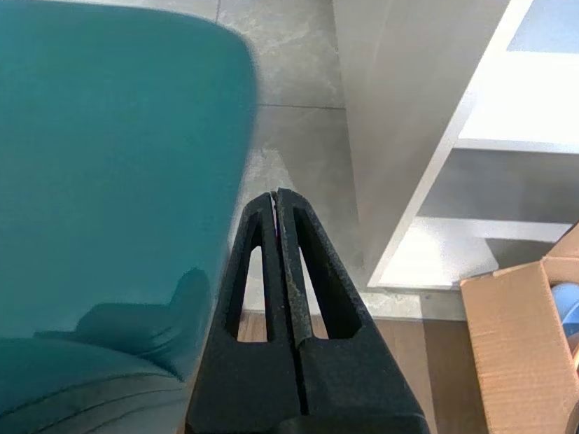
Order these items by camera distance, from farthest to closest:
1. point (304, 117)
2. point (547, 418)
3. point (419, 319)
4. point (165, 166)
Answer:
1. point (304, 117)
2. point (419, 319)
3. point (547, 418)
4. point (165, 166)

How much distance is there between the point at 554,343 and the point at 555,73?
38.4 centimetres

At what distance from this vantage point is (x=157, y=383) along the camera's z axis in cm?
17.3

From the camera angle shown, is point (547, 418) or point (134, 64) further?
point (547, 418)

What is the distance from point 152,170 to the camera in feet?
0.814

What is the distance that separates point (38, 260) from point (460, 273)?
75.9 centimetres

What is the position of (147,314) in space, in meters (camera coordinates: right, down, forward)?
(-0.064, 0.044, 0.197)

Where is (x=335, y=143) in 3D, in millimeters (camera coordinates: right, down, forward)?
(113, -188, 1176)

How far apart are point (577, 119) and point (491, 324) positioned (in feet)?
1.205

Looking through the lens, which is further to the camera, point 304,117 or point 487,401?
point 304,117

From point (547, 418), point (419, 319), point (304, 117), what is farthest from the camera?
point (304, 117)

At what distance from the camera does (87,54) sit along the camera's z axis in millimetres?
299

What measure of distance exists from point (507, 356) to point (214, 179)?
2.169 feet

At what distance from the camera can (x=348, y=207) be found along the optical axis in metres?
1.054

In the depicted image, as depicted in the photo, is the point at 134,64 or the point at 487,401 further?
the point at 487,401

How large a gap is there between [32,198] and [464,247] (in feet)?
2.529

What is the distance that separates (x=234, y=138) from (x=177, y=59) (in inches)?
2.96

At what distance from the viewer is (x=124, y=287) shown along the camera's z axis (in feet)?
0.668

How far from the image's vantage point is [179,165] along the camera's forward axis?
0.829 ft

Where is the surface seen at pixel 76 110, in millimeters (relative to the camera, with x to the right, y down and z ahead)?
(-131, -66, 267)

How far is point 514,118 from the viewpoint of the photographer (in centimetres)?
54.0

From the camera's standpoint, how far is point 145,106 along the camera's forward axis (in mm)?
274

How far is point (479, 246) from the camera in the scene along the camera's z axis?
0.852m
